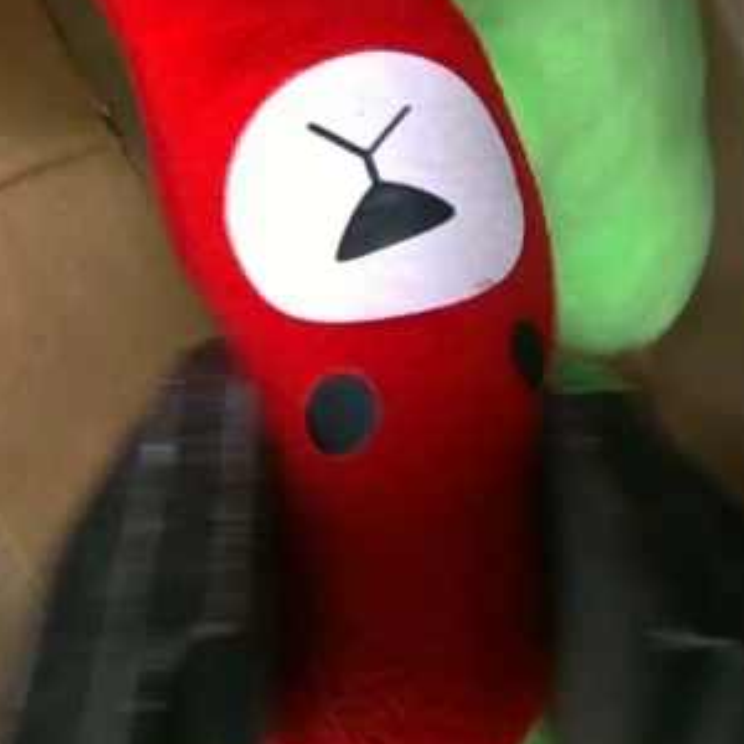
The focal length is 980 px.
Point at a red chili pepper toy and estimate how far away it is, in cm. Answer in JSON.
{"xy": [358, 281], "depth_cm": 7.8}
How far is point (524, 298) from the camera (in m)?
0.08
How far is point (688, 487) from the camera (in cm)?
7.4
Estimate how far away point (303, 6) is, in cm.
8.5
